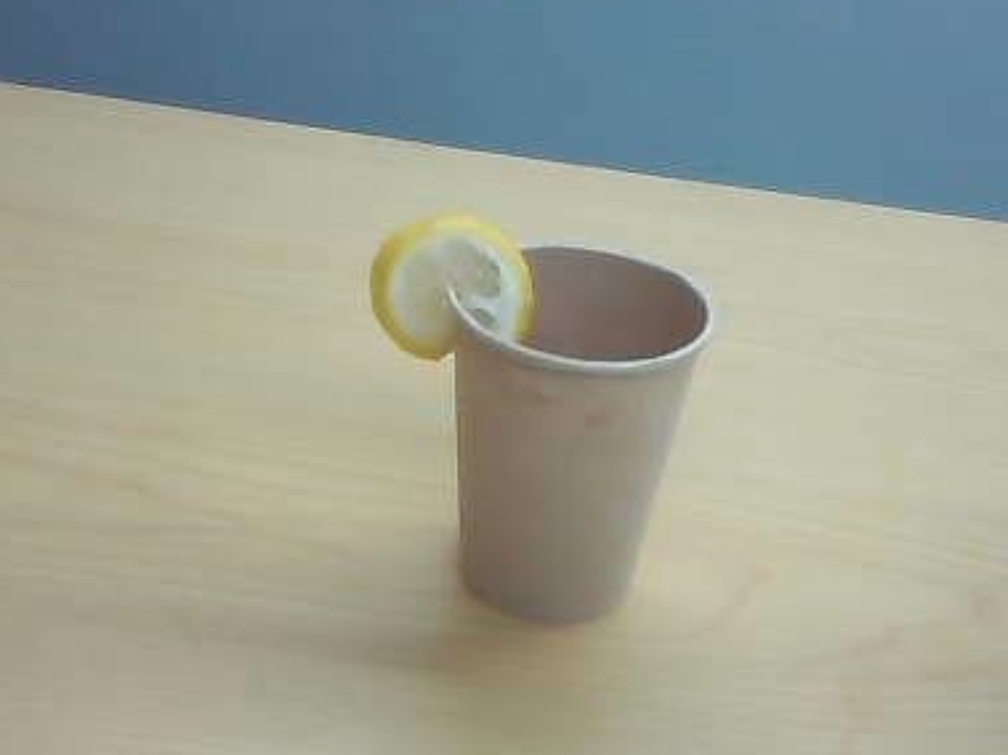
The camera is 23.5 centimeters above the tabletop.
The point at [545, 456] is 6.3 centimeters above the tabletop.
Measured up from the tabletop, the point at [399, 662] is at 0.0 centimeters.
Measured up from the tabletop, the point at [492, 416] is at 7.0 centimeters.
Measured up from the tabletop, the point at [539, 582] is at 1.6 centimeters.
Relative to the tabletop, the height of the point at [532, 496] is 4.8 centimeters.
